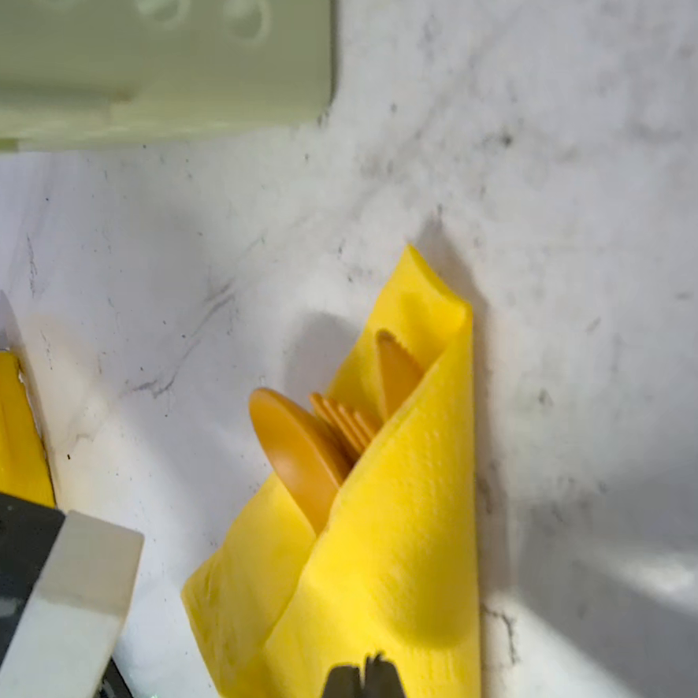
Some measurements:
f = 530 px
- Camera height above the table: 0.078 m
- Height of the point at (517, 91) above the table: 0.000 m
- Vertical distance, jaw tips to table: 0.031 m
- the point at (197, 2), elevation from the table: 0.032 m
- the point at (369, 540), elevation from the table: 0.017 m
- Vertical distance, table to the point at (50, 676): 0.069 m
